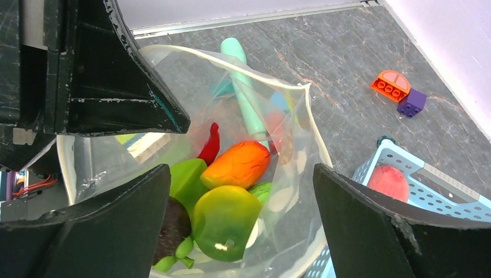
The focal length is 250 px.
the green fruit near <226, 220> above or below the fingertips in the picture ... below
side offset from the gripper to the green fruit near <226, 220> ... left by 15 mm
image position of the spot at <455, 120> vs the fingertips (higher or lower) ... higher
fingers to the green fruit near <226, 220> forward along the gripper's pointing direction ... 8 mm
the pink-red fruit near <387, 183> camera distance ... 343 mm
